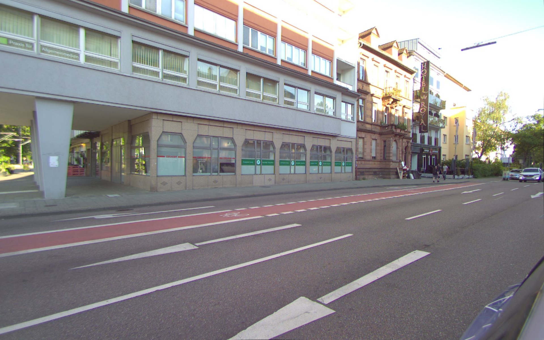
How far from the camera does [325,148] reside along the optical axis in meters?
25.0

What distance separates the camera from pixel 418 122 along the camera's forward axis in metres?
36.7

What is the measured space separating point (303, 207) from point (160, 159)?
8.46m

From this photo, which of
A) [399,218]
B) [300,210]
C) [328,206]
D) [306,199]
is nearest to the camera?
[399,218]

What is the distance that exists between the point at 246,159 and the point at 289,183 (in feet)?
13.1

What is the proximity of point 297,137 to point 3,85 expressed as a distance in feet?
54.4

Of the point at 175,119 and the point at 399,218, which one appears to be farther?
the point at 175,119

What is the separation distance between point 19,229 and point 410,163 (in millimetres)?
37362

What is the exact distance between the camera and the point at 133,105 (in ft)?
44.4

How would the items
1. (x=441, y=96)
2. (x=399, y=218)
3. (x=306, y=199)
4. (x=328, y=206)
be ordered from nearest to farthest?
(x=399, y=218), (x=328, y=206), (x=306, y=199), (x=441, y=96)

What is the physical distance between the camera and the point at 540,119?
43.5 m

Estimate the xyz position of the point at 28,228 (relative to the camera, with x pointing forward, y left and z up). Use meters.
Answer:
(6.99, 5.97, -1.48)

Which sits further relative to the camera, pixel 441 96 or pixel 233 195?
pixel 441 96

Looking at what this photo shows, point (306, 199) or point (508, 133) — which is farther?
point (508, 133)

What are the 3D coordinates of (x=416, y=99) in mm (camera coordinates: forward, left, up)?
(36028, -18980, 8295)

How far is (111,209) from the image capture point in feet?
33.1

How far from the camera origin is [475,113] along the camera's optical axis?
50.6 m

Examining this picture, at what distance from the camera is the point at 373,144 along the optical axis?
29886 millimetres

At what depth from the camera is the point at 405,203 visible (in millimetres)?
11538

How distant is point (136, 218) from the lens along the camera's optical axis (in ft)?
27.5

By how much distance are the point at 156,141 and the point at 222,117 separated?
13.4 feet

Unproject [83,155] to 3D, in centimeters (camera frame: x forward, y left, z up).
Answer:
(3052, 2010, 122)

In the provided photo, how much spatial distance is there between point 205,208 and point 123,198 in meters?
4.23
